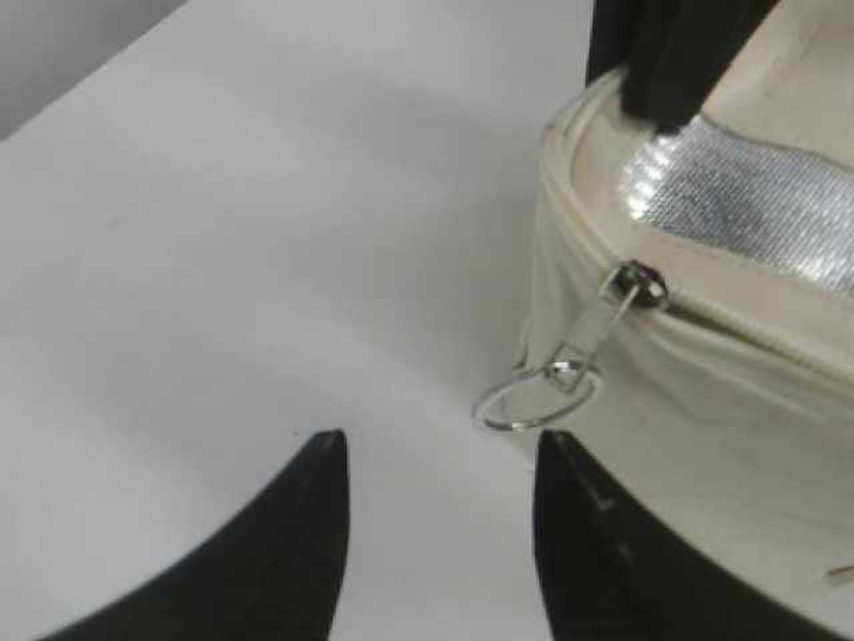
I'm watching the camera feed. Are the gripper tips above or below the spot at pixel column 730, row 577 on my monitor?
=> Above.
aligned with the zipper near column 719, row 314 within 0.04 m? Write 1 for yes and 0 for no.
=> 0
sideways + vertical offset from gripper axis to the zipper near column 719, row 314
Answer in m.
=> 0.054 m right and 0.027 m up.
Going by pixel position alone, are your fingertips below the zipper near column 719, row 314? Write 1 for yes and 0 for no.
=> 1.
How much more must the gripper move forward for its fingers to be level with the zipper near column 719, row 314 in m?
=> 0.020 m forward.
